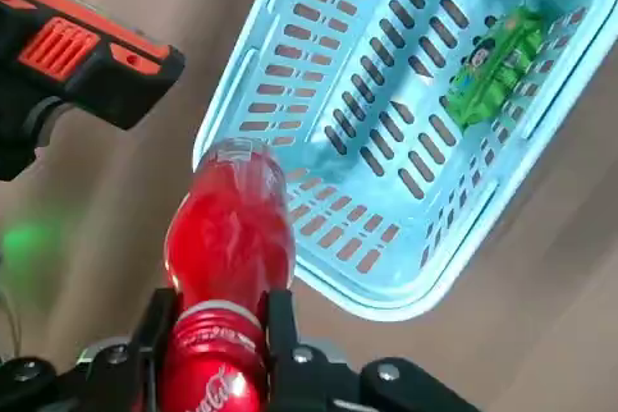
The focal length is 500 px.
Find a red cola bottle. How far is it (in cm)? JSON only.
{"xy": [230, 246], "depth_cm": 15.8}
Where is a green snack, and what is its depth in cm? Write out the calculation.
Pixel: (500, 59)
Opposite edges: (456, 123), (533, 11)
Size in the image = √((533 − 456)² + (123 − 11)²) = 136 px
True size ≈ 11.6 cm
Distance = focal length × true size / size in the image = 500 × 11.6 / 136 = 42.6 cm
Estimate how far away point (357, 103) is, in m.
0.55
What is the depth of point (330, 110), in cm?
56.3
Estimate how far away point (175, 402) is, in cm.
11.5
